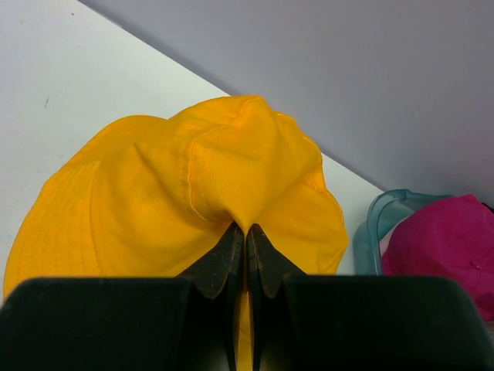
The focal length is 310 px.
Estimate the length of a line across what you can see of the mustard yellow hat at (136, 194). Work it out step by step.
Physical size ≈ 17.4 cm
Endpoints: (35, 202), (323, 181)
Size in pixels = √((323 − 35)² + (202 − 181)²) = 289 px
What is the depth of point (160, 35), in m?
0.508
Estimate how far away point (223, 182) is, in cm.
14.4
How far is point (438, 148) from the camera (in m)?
0.444
